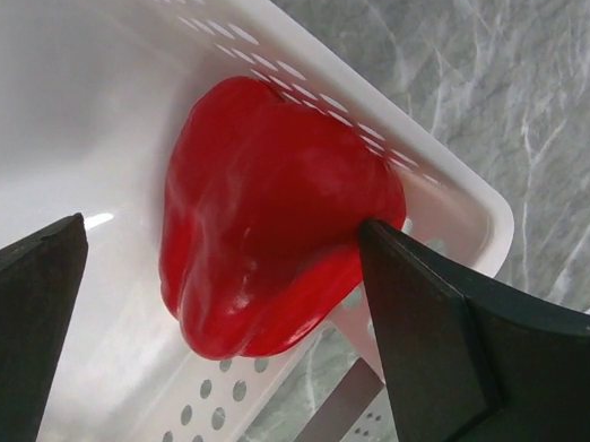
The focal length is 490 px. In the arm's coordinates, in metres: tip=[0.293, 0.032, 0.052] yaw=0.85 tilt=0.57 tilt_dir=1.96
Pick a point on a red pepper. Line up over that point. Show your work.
Red pepper: at (277, 179)
Where the gripper would land: (222, 230)
Error right in the picture: about 0.013 m
Error up in the picture: about 0.020 m
Picture right, in the arm's axes = (cos(yaw), sin(yaw)) = (cos(0.85), sin(0.85)) = (0.660, 0.751)
Picture up, in the arm's axes = (-sin(yaw), cos(yaw)) = (-0.751, 0.660)
Move = error right * picture right + error up * picture up = 0.013 * (0.660, 0.751) + 0.020 * (-0.751, 0.660) = (-0.006, 0.023) m
Goal = tip + move = (0.293, 0.032) + (-0.006, 0.023) = (0.287, 0.055) m
Distance to move = sqrt((-0.006)^2 + 0.023^2) = 0.024 m
Lined up already (within 0.02 m)? 0.024 >= 0.02, so no
